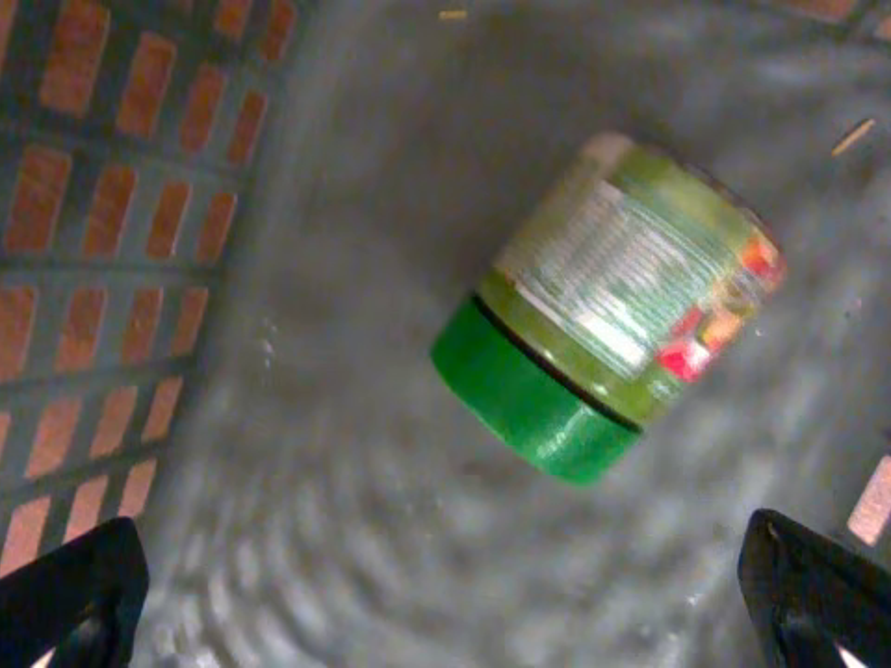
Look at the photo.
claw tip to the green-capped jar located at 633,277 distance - 8.5 cm
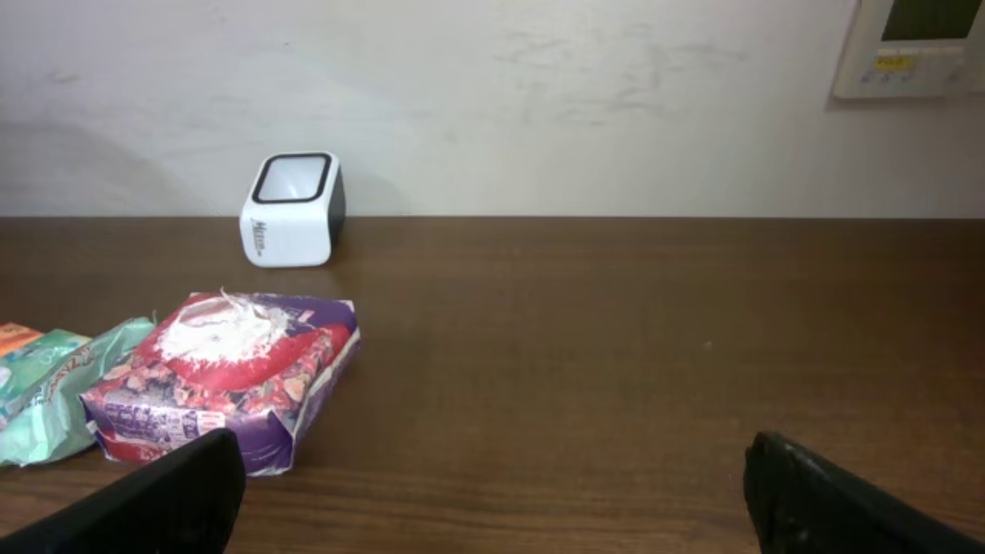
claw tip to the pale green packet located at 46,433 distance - 31.9 cm
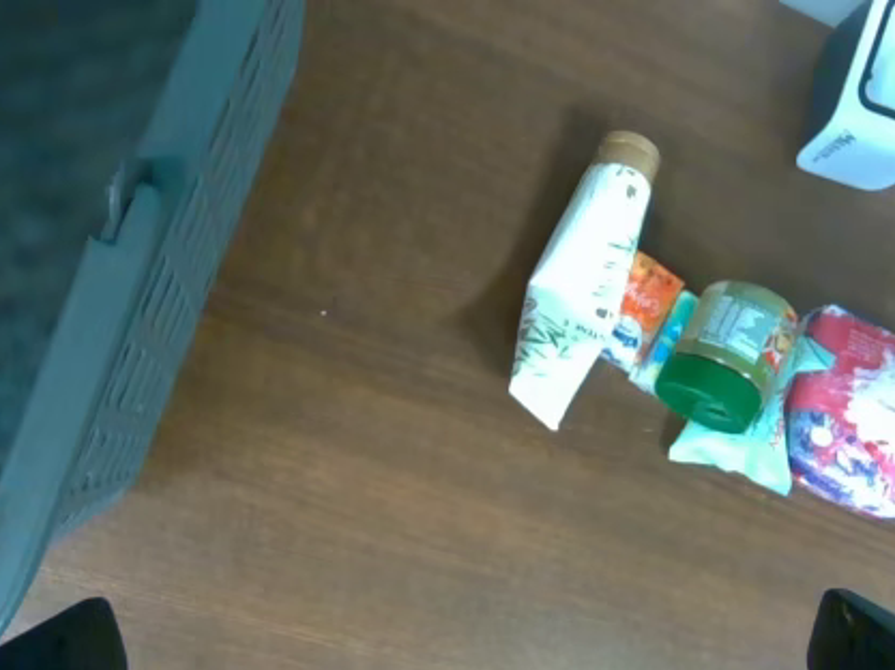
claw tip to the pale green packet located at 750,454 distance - 43.1 cm
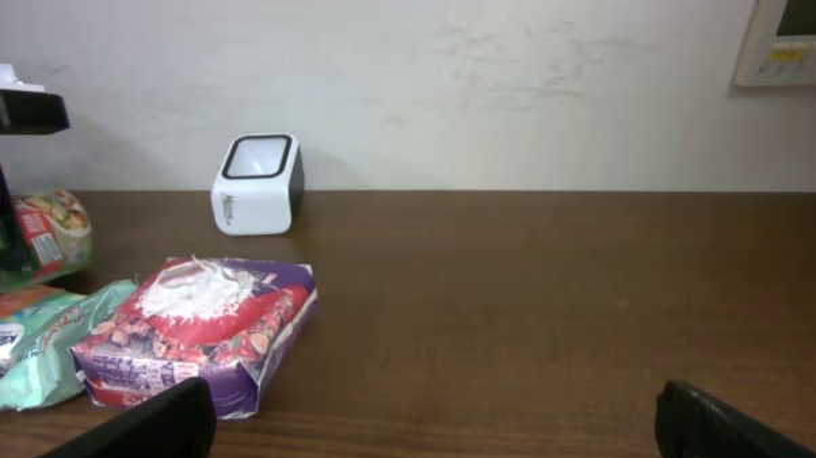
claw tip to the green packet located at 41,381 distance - 31.4 cm
